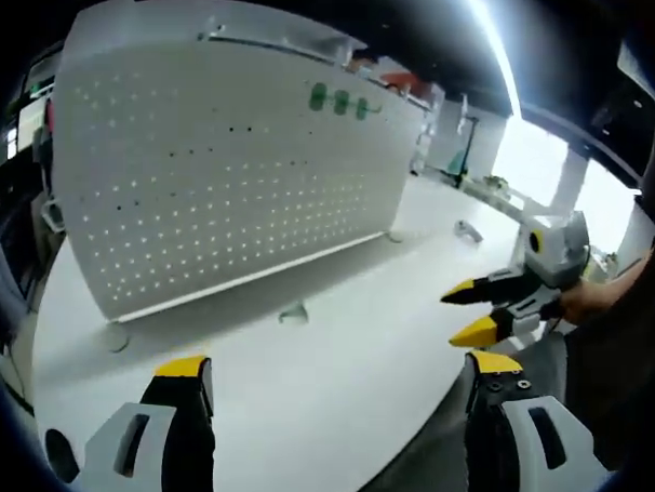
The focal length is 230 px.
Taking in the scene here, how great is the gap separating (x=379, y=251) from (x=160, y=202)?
485mm

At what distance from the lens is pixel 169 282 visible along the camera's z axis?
0.285 meters

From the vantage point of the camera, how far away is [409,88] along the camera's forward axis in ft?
10.496

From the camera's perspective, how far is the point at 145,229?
227mm

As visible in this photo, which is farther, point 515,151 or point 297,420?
point 515,151

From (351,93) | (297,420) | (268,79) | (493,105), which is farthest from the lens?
(493,105)

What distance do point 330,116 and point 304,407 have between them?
0.418 metres

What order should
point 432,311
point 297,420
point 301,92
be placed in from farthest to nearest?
1. point 432,311
2. point 301,92
3. point 297,420

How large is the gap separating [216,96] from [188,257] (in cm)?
22.4

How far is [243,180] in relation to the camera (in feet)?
0.978

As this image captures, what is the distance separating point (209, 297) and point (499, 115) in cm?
575.9

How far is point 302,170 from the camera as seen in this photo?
0.357 m

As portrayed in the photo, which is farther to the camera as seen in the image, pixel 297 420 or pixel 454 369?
pixel 454 369

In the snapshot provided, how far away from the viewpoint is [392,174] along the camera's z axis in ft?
1.758

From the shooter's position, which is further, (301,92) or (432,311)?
(432,311)

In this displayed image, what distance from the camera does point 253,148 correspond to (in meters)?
0.282

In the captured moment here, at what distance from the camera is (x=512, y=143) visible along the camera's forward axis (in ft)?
10.829

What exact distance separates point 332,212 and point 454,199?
1.239 meters

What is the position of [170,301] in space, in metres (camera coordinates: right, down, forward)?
(-0.254, 0.087, 0.299)

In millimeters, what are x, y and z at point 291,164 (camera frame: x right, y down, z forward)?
(-57, -126, 338)

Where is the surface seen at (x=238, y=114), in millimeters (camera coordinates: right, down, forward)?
(-114, -166, 240)

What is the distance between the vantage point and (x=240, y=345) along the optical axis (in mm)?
282

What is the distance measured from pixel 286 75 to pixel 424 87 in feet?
16.857
